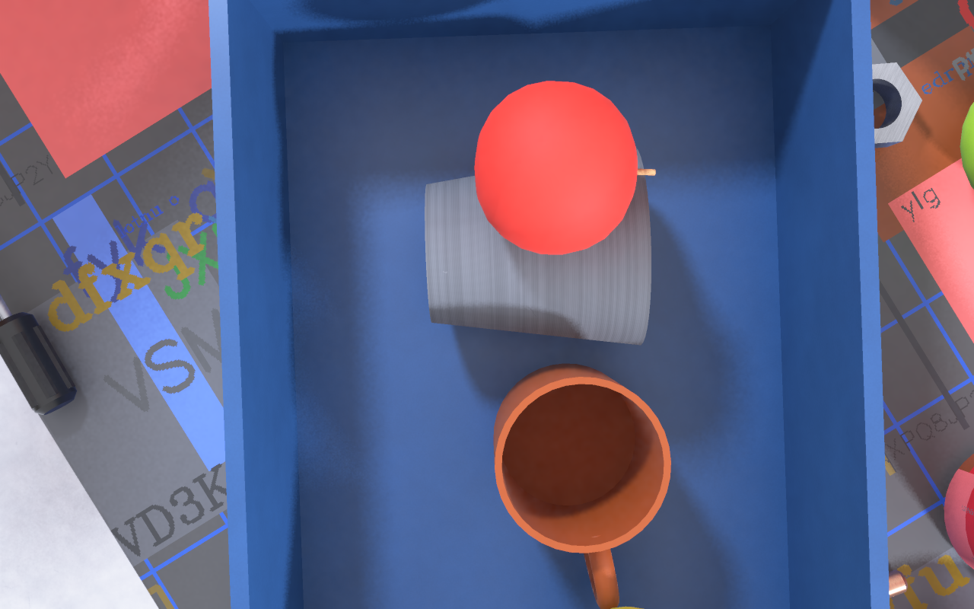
point-to-point distance the cup @ [533, 282]–the screwdriver @ [33, 362] (cm): 25.0
the surface at [584, 531] camera distance (cm): 47.3
the mug @ [580, 465] camera depth (cm): 53.3
depth at the surface at [883, 289] (cm): 54.0
the cup @ [533, 282] depth value (cm): 45.6
the screwdriver @ [33, 362] camera distance (cm): 51.7
camera-nearest of the surface at [631, 11] and the surface at [554, 171]: surface at [554, 171]
which farther the surface at [846, 607] or the surface at [311, 468]: surface at [311, 468]
